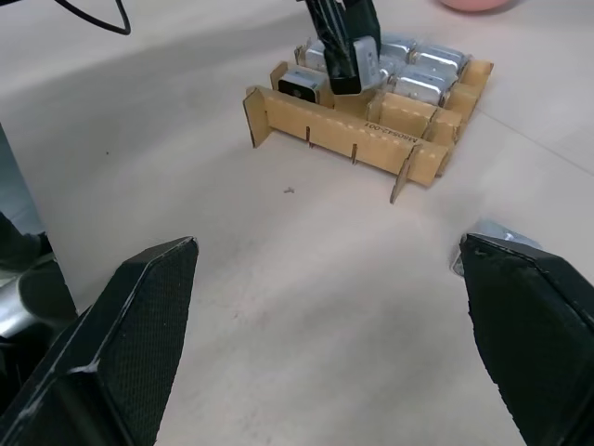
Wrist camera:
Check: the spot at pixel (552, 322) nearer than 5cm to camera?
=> No.
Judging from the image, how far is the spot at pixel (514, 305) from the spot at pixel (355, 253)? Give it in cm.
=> Approx. 19.3cm.
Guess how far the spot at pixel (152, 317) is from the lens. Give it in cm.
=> Approx. 7.1cm.
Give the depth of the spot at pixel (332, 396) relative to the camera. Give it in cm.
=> Approx. 20.8cm.
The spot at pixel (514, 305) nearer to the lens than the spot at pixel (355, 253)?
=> Yes.
